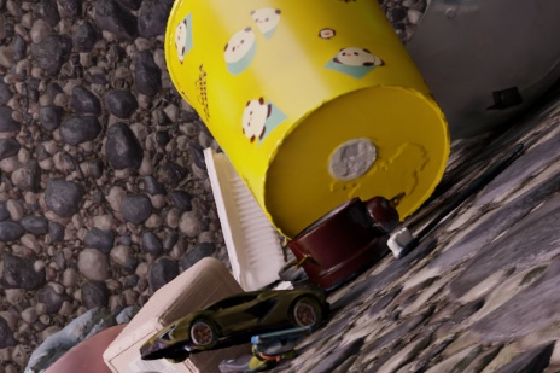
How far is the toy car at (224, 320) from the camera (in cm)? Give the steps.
Opposite edges: (142, 347), (329, 306)
True size ~ 14.6 cm
Size in pixels = sqrt((329 - 142)**2 + (347 - 306)**2) = 191 px
Focal length ~ 1110 px
Distance = focal length * true size / size in pixels = 1110 * 14.6 / 191 = 84.8 cm
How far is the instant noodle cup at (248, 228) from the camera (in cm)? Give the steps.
Opposite edges: (220, 151), (253, 290)
True size ~ 16.0 cm
Size in pixels = sqrt((253 - 220)**2 + (290 - 151)**2) = 143 px
Distance = focal length * true size / size in pixels = 1110 * 16.0 / 143 = 124.2 cm
